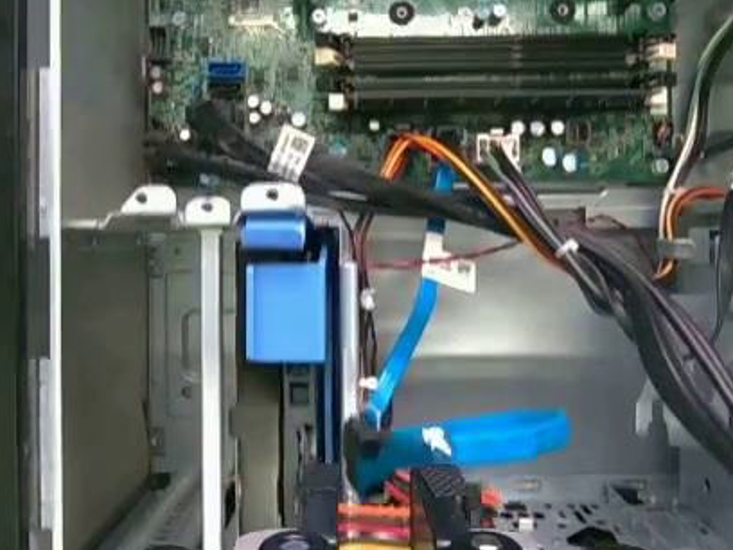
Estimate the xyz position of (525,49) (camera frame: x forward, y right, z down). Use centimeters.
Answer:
(32.4, 7.3, -10.4)

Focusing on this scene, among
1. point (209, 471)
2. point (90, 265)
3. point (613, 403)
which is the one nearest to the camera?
point (209, 471)

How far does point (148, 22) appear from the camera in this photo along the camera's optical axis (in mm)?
328

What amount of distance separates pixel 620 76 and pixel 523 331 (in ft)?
0.42

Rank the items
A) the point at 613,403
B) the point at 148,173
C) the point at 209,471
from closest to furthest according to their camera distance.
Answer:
the point at 209,471, the point at 148,173, the point at 613,403

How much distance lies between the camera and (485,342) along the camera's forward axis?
357 mm

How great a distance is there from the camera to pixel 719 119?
0.34 meters

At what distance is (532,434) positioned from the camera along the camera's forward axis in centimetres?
18.7

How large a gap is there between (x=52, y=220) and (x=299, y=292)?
6.8 cm

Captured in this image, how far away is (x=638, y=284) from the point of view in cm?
26.9

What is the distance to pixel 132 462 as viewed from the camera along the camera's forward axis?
31.6 cm

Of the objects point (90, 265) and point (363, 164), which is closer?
point (90, 265)

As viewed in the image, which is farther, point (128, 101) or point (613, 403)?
point (613, 403)

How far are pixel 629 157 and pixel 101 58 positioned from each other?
0.24 metres

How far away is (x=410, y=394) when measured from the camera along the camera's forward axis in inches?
14.08

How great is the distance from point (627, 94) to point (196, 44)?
197 millimetres

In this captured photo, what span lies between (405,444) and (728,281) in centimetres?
15.7

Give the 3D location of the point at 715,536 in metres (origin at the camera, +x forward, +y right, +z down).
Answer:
(0.312, 0.146, 0.109)

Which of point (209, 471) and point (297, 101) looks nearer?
point (209, 471)

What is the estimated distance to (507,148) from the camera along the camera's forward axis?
0.31m

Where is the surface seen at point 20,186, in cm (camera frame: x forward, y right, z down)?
(17.8, -8.9, -2.3)

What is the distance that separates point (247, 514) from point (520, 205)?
15.6 cm

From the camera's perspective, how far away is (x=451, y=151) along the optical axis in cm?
29.2
